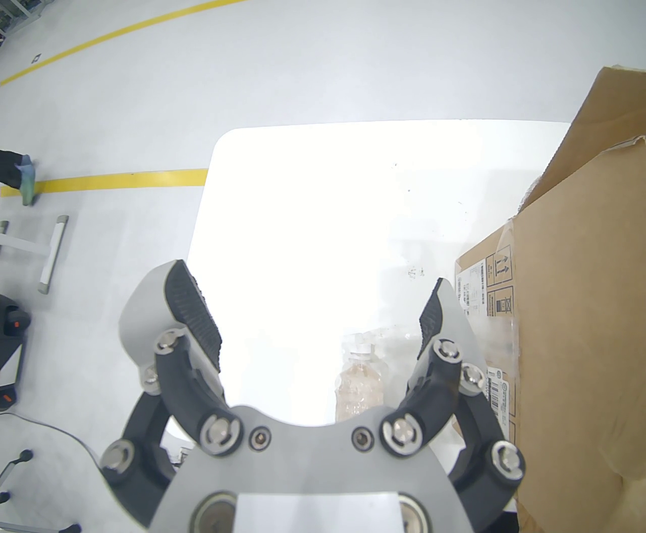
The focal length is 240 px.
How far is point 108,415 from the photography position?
1.072 m

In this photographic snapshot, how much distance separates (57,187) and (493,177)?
2321 mm

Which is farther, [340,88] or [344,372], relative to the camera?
[340,88]

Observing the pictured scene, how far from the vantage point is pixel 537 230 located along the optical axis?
17.7cm

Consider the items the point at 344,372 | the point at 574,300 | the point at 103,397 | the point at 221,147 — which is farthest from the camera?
the point at 103,397

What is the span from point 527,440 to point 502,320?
93mm

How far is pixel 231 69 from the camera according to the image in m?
1.430

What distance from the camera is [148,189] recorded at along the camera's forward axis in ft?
4.331

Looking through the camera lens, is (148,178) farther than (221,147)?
Yes

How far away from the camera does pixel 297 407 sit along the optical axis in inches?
14.19

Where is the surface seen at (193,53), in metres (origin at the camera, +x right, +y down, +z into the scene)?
(-0.832, -1.463, 1.537)

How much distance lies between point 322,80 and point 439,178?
1254 millimetres

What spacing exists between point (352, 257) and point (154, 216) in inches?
51.25

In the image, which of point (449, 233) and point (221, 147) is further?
point (221, 147)

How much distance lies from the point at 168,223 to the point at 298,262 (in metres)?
1.138

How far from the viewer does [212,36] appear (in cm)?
154.3

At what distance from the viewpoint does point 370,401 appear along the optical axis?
318mm

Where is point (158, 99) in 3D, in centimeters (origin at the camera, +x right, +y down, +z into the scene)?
(-102.0, -109.9, 148.5)

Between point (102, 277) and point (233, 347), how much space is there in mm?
1326

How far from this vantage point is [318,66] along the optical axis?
131.5cm

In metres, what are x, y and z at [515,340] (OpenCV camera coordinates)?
(0.165, 0.058, 0.191)

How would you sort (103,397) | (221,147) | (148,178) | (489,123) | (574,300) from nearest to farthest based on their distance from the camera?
(574,300) → (489,123) → (221,147) → (103,397) → (148,178)

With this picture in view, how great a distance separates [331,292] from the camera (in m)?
0.390
